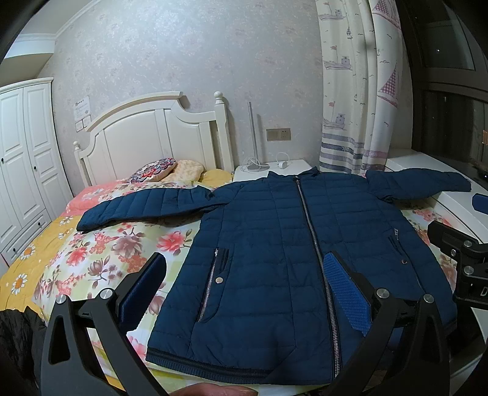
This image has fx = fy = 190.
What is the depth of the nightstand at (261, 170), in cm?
128.6
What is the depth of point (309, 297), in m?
0.235
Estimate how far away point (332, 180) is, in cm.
59.0
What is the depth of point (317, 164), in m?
1.368
